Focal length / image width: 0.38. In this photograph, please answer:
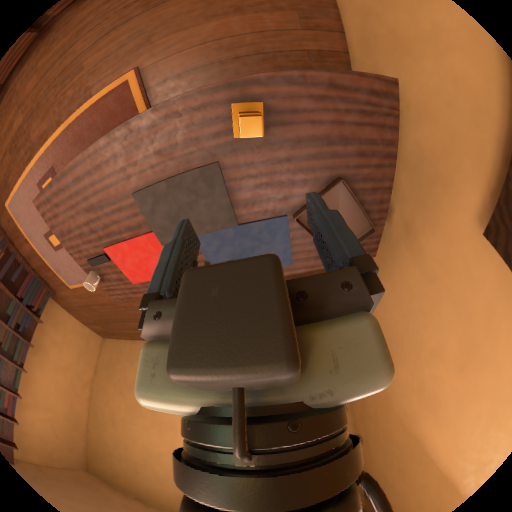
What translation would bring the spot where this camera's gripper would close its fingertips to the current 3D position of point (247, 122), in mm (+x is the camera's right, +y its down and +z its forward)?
(-10, -220, 149)

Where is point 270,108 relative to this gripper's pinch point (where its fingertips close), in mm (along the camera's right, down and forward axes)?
(48, -402, 299)

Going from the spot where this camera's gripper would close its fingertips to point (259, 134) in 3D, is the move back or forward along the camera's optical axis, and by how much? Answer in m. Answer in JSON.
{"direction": "forward", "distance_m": 0.168}

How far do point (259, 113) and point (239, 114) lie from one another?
4.3 cm

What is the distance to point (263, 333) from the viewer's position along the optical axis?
4.0 centimetres

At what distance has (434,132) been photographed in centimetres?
35.9

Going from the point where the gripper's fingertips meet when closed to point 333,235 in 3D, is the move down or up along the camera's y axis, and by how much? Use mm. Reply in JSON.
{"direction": "down", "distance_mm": 19}

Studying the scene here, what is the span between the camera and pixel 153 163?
53.9 centimetres

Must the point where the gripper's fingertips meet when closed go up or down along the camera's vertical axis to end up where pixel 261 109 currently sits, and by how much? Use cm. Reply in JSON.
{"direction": "up", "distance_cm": 38.1}

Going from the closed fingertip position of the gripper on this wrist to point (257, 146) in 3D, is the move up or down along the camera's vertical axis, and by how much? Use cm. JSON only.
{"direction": "up", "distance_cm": 31.1}

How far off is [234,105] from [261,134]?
22.2cm

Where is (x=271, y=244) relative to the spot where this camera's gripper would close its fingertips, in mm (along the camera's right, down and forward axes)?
(71, -18, 656)

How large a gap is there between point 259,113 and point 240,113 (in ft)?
0.13

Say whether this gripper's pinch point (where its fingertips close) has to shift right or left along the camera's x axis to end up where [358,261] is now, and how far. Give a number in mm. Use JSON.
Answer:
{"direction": "right", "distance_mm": 54}

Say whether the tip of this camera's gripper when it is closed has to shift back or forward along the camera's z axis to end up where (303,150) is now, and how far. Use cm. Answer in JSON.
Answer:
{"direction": "forward", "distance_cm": 39.7}

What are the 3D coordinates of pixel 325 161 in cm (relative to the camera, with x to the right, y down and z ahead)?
(23.6, -32.1, 57.9)

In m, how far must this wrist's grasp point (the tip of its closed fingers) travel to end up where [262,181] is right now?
0.52

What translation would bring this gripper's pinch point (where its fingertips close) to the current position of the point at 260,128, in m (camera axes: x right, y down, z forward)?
(0.014, -0.212, 0.159)

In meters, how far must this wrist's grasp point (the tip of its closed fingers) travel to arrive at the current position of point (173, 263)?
0.07

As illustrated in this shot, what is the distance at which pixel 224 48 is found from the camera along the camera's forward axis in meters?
0.55
